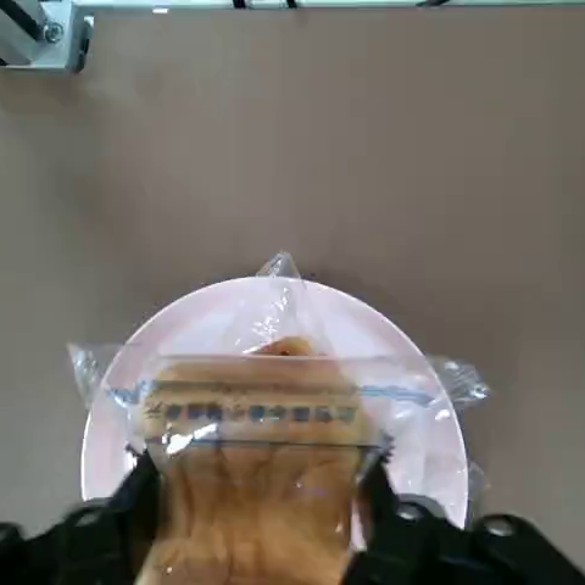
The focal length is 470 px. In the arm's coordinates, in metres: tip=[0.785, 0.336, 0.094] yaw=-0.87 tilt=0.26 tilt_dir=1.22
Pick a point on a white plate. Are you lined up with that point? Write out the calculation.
White plate: pixel (200, 316)
Where the gripper would land: (264, 459)
Gap right in the picture ≈ -0.047 m
Gap up in the picture ≈ 0.053 m
Picture right, in the arm's axes = (cos(yaw), sin(yaw)) = (cos(-0.87), sin(-0.87)) = (0.645, -0.764)
Picture up, in the arm's axes = (-sin(yaw), cos(yaw)) = (0.764, 0.645)
Move = gap right × picture right + gap up × picture up = -0.047 × (0.645, -0.764) + 0.053 × (0.764, 0.645) = (0.010, 0.070) m
New position = tip + move = (0.785, 0.336) + (0.010, 0.070) = (0.795, 0.406) m
Distance to move = √(0.010² + 0.070²) = 0.071 m
Lined up (within 0.02 m)? 0.071 ≥ 0.02, so no
